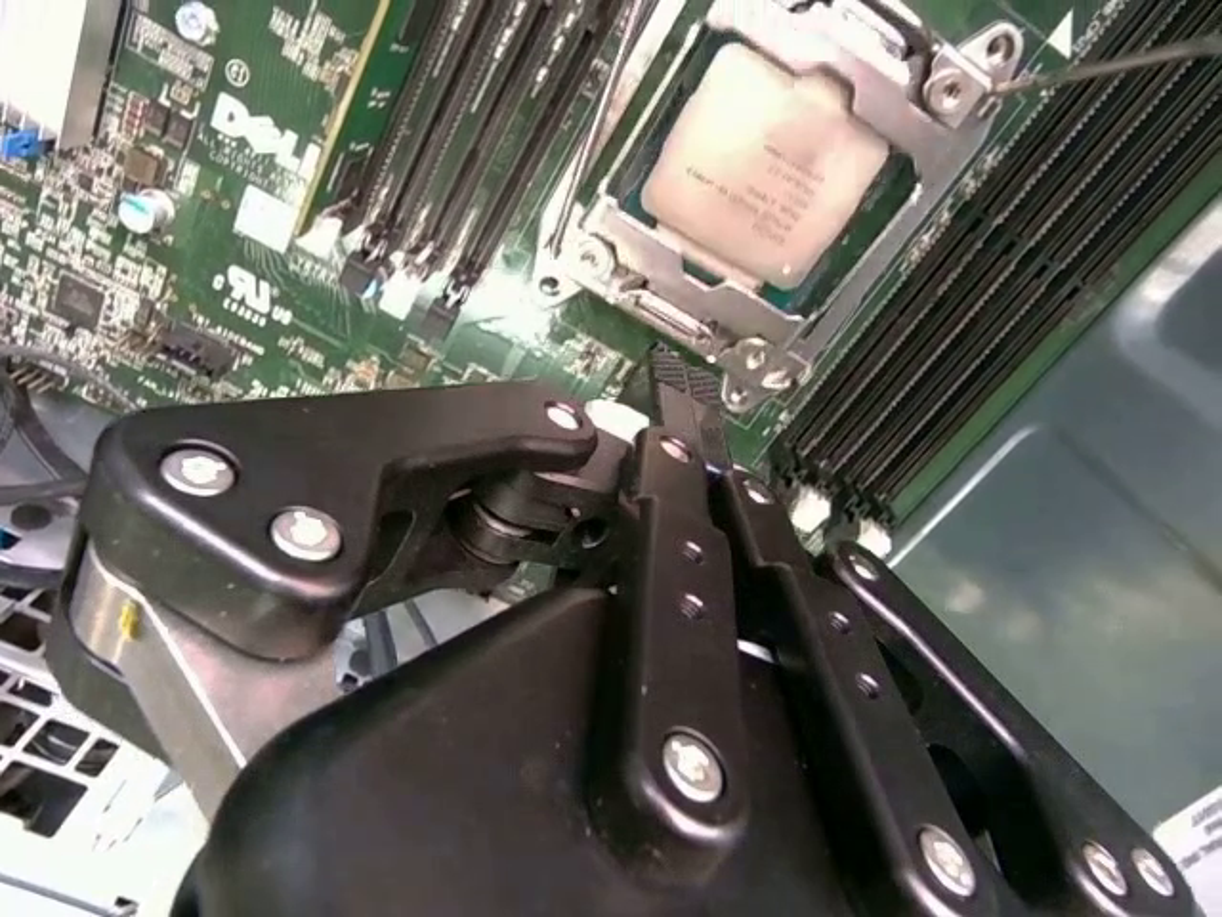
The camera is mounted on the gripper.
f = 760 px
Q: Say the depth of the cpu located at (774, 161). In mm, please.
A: 162 millimeters
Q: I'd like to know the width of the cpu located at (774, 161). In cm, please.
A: 4.3 centimeters
